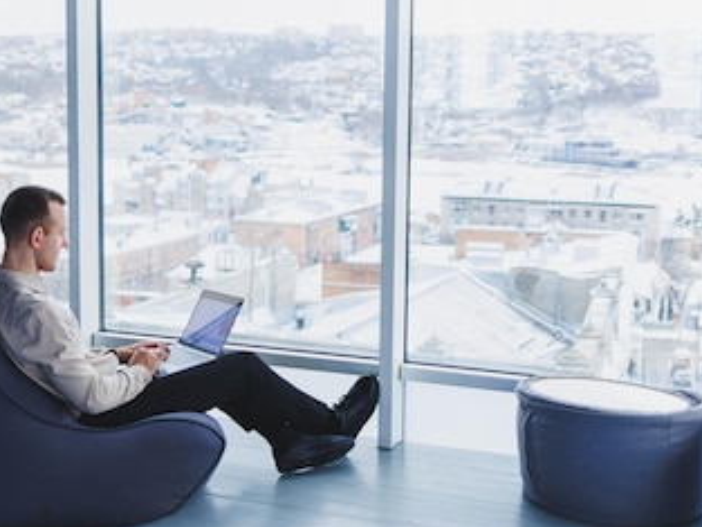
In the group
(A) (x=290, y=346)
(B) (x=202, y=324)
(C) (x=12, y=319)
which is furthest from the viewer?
(A) (x=290, y=346)

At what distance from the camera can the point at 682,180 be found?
15.0 feet

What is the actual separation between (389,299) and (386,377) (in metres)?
0.30

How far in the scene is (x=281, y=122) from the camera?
514cm

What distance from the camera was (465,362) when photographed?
195 inches

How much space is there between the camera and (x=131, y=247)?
215 inches

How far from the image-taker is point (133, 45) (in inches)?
209

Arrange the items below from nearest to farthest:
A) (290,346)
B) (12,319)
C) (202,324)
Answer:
1. (12,319)
2. (202,324)
3. (290,346)

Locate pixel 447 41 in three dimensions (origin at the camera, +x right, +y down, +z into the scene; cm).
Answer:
(36, -84, 479)

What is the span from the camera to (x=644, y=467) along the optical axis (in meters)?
4.00

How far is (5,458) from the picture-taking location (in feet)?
12.0

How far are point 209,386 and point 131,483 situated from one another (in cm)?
49

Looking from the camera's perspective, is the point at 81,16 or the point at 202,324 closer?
the point at 202,324

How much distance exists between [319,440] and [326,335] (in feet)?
2.44

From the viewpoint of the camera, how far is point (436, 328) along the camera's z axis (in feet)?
16.3

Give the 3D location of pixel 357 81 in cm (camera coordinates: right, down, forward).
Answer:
(3, -72, 498)

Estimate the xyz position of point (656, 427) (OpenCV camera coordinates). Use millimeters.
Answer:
(934, 502, 3993)

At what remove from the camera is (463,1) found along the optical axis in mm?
4738

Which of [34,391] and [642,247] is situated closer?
[34,391]

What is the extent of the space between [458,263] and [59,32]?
2020 millimetres

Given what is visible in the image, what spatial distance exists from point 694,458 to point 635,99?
51.3 inches

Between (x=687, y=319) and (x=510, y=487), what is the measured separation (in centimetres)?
89
